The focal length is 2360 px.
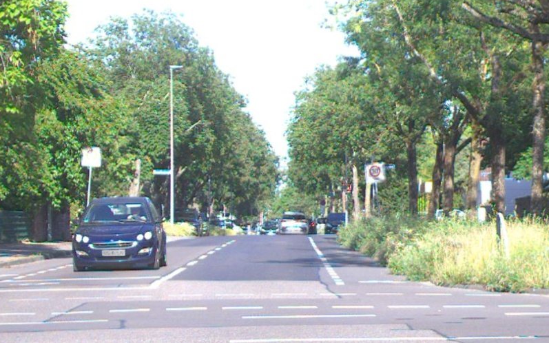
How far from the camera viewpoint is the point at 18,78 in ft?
174

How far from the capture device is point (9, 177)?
68.9m

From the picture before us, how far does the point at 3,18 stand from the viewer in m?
53.1

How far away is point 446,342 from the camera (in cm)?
2213
